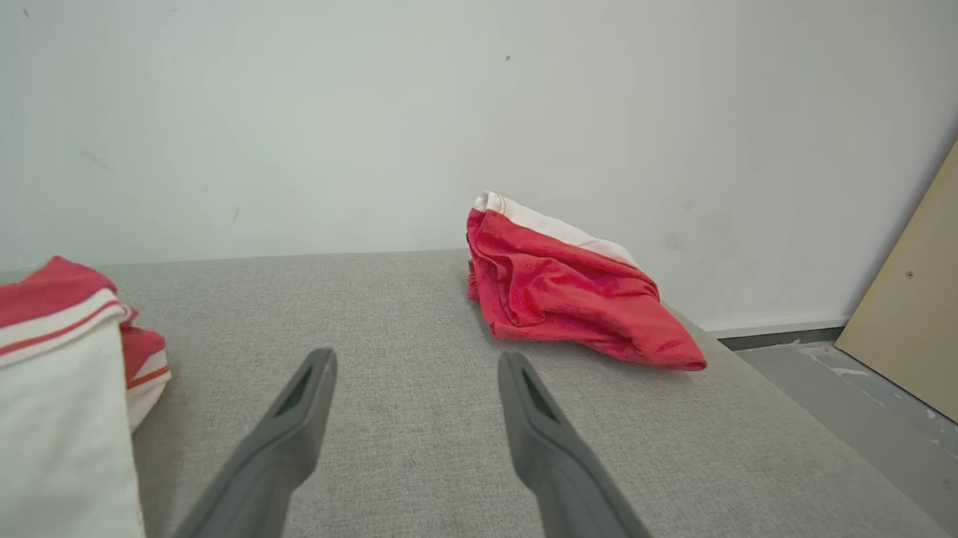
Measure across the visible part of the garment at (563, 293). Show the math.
Real span ≈ 16.9 cm
Edge pixels: (471, 255), (699, 350)
Span in pixels = √((699 − 471)² + (350 − 255)²) = 247 px
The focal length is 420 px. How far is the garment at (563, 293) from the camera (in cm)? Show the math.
Distance = focal length × real span ÷ span in pixels = 420 × 16.9 ÷ 247 = 28.7 cm
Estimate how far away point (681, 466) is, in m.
0.221
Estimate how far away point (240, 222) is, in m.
0.596
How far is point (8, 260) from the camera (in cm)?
56.1
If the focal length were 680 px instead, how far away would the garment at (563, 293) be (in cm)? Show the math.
Distance = focal length × real span ÷ span in pixels = 680 × 16.9 ÷ 247 = 46.5 cm
